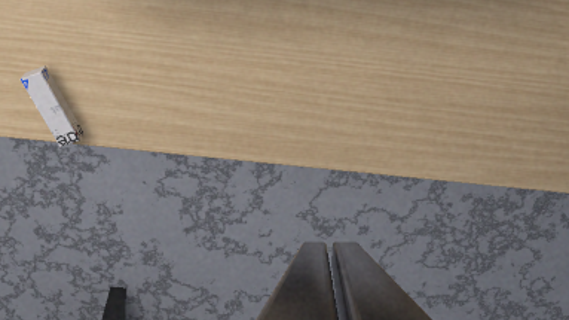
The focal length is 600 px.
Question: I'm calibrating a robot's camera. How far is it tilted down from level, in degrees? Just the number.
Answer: 60

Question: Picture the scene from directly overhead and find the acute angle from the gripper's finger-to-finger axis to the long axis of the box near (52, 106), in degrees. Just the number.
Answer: 71

